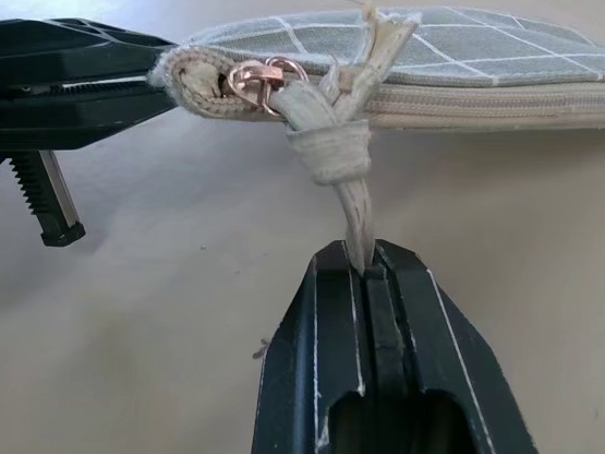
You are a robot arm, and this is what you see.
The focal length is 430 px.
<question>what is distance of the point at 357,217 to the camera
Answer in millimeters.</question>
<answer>76 millimeters.</answer>
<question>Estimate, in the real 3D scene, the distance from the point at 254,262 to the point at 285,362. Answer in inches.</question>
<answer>4.1 inches.</answer>
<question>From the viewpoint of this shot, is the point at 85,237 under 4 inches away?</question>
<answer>No.</answer>
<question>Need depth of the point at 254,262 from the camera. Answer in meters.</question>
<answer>0.166 meters.</answer>
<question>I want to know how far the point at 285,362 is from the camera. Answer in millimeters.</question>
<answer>62 millimeters.</answer>
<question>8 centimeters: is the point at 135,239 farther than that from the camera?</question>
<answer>Yes.</answer>
